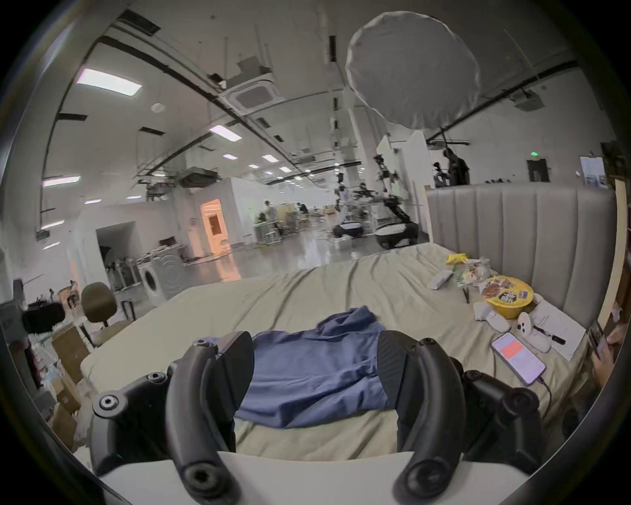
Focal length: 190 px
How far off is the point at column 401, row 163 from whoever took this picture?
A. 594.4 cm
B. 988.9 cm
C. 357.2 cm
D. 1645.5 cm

C.

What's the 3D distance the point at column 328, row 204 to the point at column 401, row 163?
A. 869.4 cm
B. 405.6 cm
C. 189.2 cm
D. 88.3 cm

B.

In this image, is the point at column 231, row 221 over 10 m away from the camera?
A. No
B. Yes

A.

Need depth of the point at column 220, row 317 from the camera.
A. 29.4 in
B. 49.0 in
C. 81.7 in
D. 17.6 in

A.

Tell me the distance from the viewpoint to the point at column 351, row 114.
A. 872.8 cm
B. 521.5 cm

B.

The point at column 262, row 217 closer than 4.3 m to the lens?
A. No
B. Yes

A.

